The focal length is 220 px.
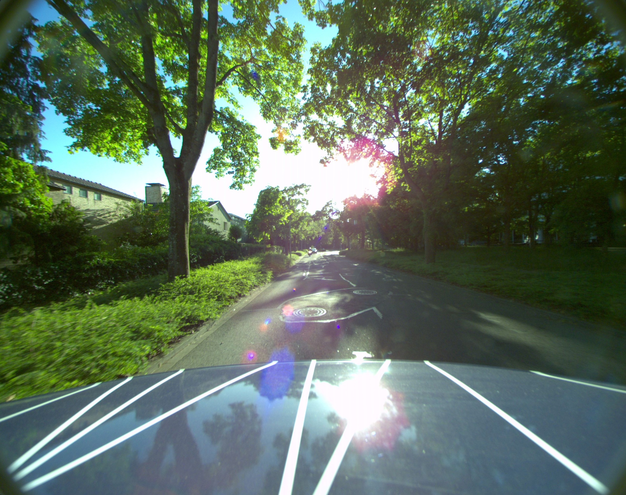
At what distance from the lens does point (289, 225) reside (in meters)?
29.6

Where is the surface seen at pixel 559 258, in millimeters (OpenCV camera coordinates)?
(14387, 514, 12890)

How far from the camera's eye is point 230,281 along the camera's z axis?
7323 mm

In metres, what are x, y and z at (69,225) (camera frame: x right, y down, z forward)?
(-8.63, -0.85, 7.77)

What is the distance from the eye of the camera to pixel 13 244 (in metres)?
5.67

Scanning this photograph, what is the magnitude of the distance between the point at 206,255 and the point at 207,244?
5.16 ft

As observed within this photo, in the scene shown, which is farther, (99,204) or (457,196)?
(99,204)

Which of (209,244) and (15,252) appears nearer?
(15,252)

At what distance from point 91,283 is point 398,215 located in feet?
88.8

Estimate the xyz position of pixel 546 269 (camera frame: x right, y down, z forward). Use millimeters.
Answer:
(11617, 963, 10980)

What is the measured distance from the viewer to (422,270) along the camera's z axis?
1166 centimetres

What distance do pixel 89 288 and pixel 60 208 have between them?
303 cm

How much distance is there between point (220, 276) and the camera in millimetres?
7580

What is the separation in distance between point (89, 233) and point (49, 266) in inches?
62.7

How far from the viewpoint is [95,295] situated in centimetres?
757

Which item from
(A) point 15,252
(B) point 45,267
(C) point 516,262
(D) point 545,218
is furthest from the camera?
(D) point 545,218

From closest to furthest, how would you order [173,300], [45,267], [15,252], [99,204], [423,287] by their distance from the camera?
[173,300] < [15,252] < [45,267] < [423,287] < [99,204]

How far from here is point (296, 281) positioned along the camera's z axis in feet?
36.7

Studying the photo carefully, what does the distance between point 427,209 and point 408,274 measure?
3.68 meters

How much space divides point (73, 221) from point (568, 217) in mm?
19721

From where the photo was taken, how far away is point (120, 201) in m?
17.3

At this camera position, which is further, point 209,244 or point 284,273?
point 209,244

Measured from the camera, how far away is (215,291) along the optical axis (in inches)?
230
